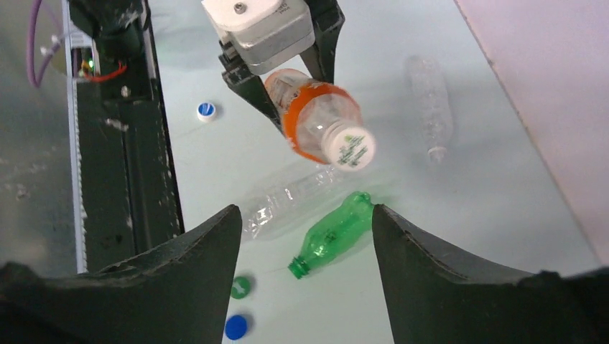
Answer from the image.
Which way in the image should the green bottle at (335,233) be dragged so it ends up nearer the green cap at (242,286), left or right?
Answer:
left
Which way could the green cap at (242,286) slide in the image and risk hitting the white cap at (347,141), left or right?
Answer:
right
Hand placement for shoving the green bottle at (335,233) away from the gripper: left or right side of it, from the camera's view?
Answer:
left
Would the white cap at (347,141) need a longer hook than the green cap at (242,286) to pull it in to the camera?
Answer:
no
